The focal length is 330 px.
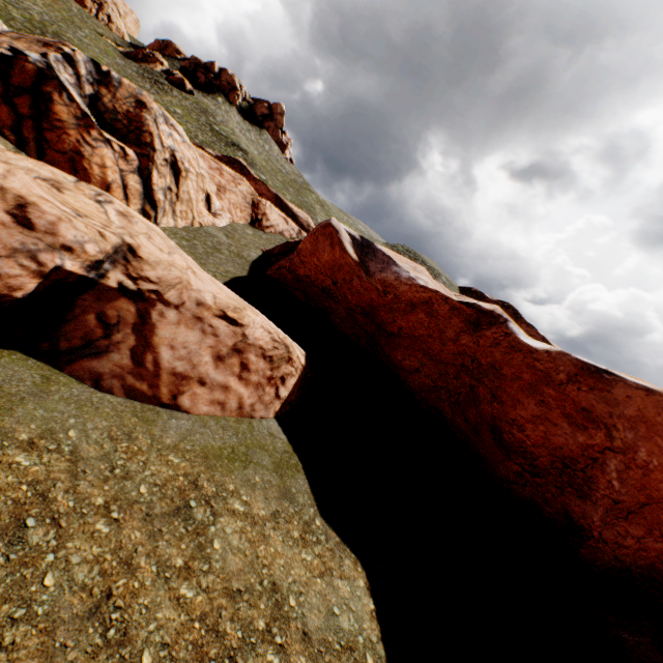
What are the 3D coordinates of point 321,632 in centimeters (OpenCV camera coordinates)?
(-22, 669, 737)

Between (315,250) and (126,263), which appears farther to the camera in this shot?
(315,250)

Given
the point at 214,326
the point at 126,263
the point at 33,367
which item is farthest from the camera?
the point at 214,326

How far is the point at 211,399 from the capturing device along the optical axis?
422 inches

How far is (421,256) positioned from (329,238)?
52038 mm

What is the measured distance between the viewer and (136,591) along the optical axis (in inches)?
246

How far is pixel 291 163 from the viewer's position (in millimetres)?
69938

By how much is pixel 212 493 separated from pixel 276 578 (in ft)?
8.24

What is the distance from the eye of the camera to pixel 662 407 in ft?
39.5

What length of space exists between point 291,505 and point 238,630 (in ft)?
10.4

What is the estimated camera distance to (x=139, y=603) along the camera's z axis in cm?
614

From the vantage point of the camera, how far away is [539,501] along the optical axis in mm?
15242

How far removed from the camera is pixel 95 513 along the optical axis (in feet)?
22.5

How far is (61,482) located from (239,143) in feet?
181

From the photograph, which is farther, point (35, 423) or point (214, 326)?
point (214, 326)

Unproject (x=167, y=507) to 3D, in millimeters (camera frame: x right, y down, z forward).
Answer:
(-3821, 4086, 7715)

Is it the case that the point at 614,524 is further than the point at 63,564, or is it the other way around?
the point at 614,524

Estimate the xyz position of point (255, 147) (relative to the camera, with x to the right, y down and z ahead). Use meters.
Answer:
(-13.57, -32.78, 59.09)

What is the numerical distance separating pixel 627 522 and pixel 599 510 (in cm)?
133

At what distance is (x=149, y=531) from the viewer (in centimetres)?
713

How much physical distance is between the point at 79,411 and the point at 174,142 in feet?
60.6

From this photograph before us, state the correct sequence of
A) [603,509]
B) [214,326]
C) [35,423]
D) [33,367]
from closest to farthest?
[35,423], [33,367], [214,326], [603,509]

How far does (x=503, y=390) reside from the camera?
14891 mm
